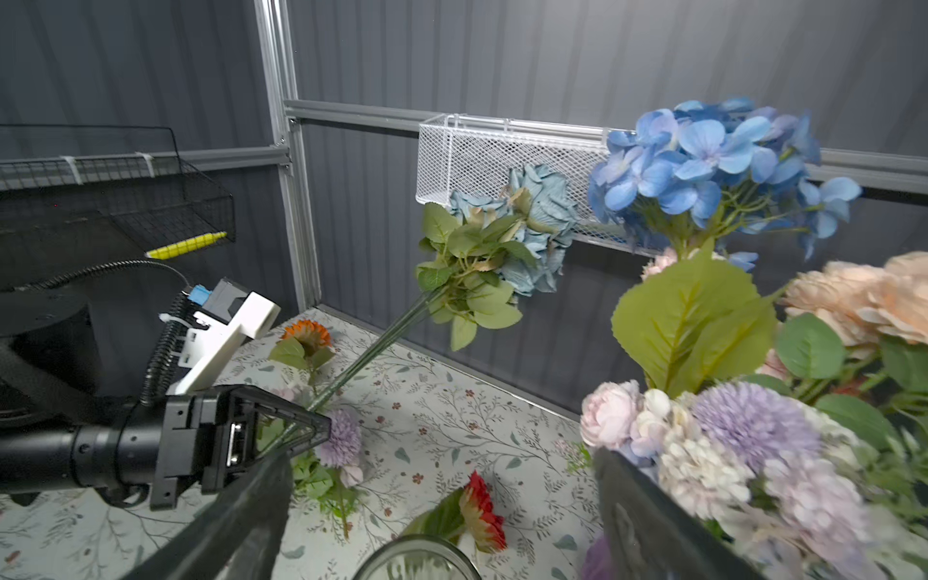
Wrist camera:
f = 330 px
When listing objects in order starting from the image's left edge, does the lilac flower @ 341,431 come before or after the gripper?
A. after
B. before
B
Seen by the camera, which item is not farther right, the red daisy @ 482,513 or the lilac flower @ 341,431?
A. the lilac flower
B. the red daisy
A
